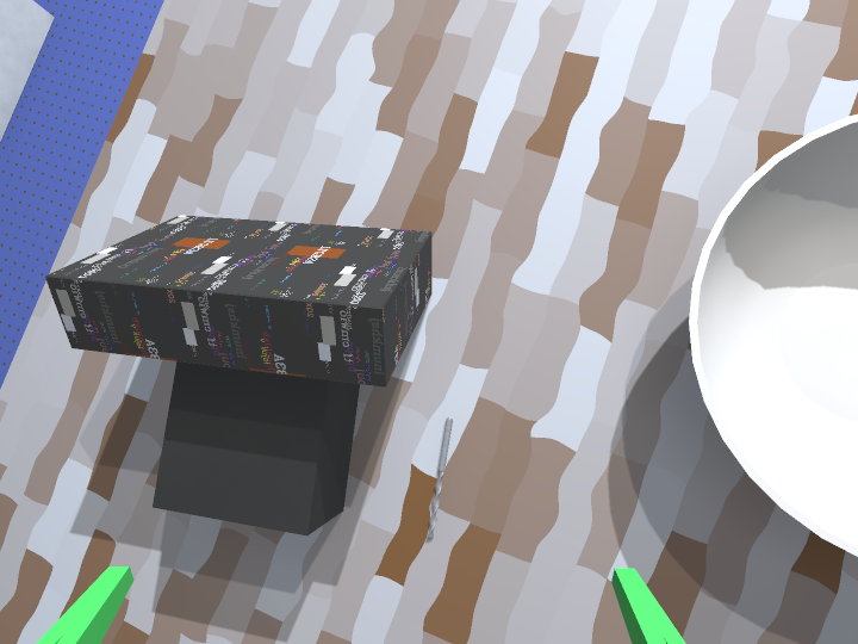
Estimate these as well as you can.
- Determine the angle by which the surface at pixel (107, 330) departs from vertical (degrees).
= 55
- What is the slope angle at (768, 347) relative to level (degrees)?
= 7
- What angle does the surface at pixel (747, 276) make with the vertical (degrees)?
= 52
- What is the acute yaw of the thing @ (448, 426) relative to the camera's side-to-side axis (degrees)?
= 80
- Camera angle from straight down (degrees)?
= 12
